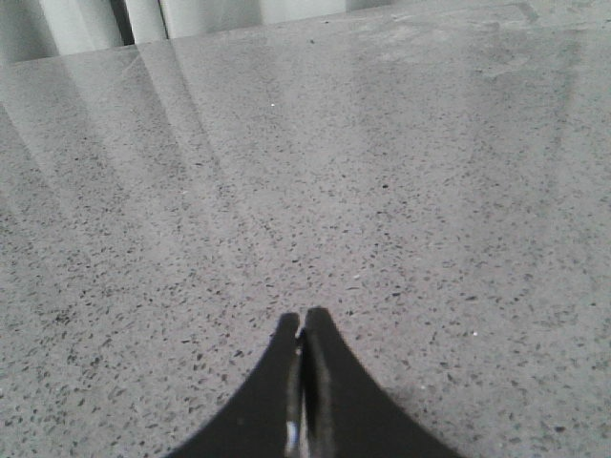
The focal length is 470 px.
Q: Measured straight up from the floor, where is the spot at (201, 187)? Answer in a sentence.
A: Relative to the floor, the height of the spot at (201, 187) is 0 millimeters.
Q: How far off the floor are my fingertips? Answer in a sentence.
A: The fingertips are 46 millimeters off the floor.
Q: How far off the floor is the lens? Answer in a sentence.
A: The lens's height over the floor is 139 millimeters.
